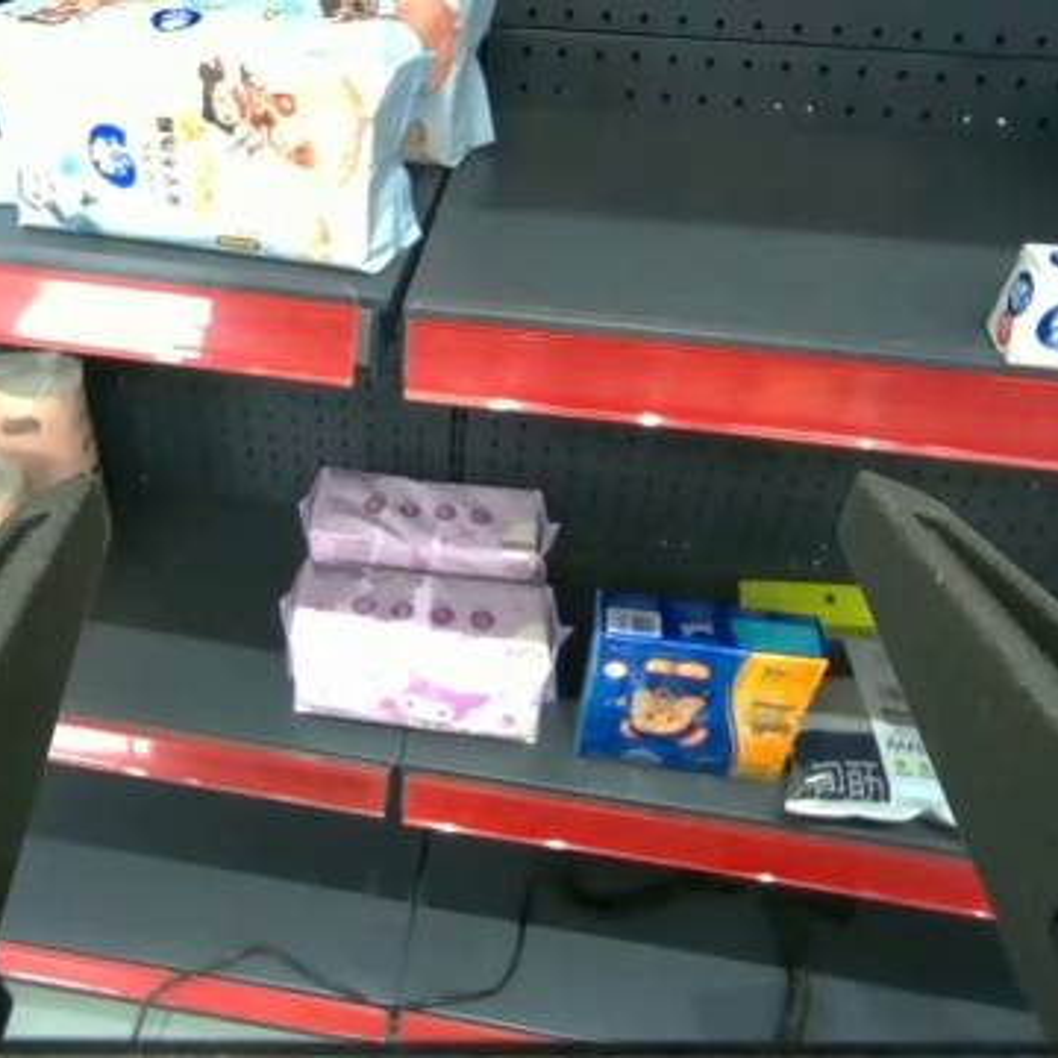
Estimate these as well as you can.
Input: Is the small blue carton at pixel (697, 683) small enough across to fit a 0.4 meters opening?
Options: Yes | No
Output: Yes
